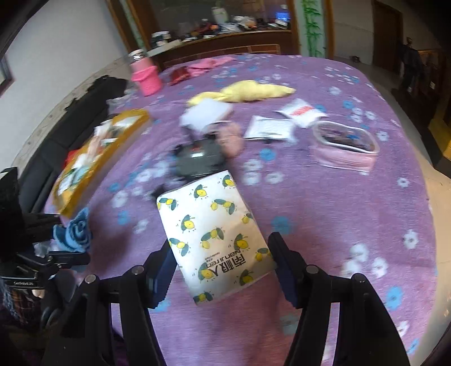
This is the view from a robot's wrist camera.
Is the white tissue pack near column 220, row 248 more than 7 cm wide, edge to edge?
nope
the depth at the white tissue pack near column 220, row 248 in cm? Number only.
9.5
